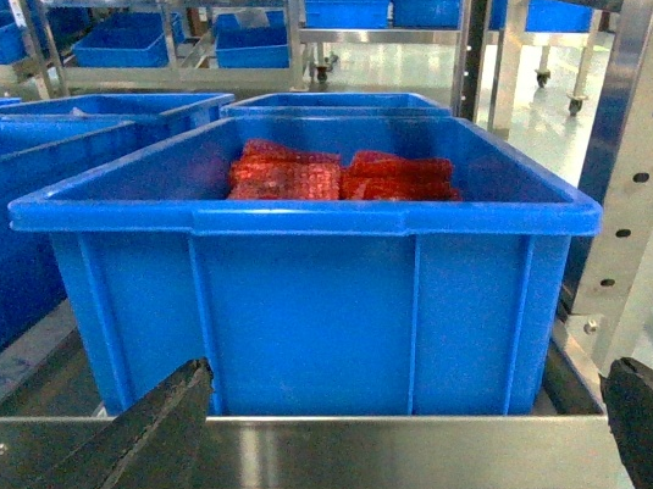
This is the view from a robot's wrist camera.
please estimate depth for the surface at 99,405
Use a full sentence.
From the look of it, the surface at 99,405 is 39 cm from the camera.
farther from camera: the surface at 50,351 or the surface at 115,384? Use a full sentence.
Comparing how far the surface at 50,351 and the surface at 115,384 are from the camera, the farther is the surface at 50,351.
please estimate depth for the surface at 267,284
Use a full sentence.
The surface at 267,284 appears at a camera distance of 30 cm.
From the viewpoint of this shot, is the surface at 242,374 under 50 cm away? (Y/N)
Y
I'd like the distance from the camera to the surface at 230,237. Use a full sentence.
From the look of it, the surface at 230,237 is 29 cm from the camera.
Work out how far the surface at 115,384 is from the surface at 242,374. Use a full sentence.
The estimated distance from the surface at 242,374 to the surface at 115,384 is 9 cm.
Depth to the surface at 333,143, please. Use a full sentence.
The distance between the lens and the surface at 333,143 is 73 cm.
